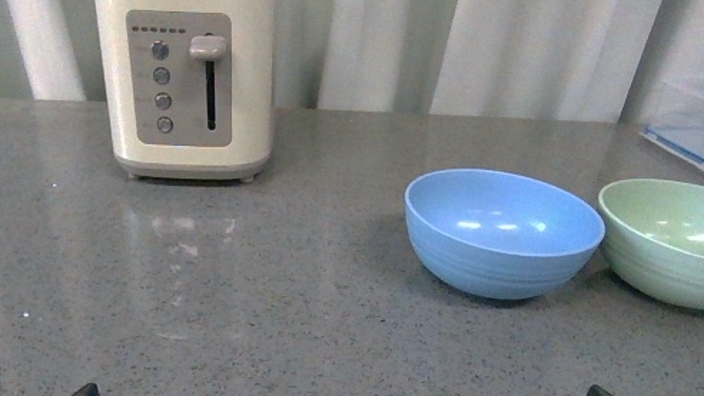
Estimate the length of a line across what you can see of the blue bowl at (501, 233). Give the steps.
Real size: about 12.5 cm
Edges: (408, 234), (604, 234)
Size in the image = 604 - 408 = 196 px
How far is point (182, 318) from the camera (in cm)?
36.5
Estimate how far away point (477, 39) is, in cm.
72.9
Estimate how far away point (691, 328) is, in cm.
37.8
